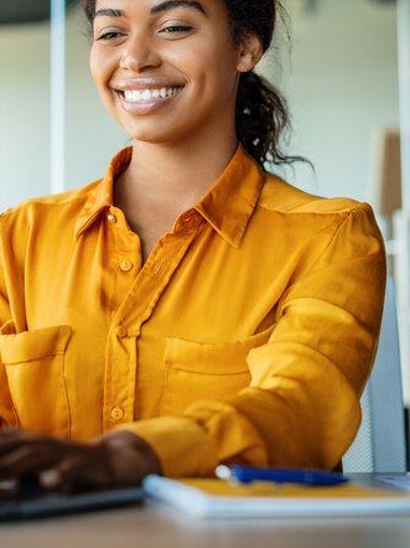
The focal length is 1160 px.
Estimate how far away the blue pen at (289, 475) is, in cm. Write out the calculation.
Edges: (215, 473), (347, 480)
Real size parallel to the image plane ≈ 12.4 cm
Size in pixels = √((347 − 215)² + (480 − 473)²) = 132 px
Depth = focal length × real size ÷ size in pixels = 1160 × 12.4 ÷ 132 = 109.0 cm
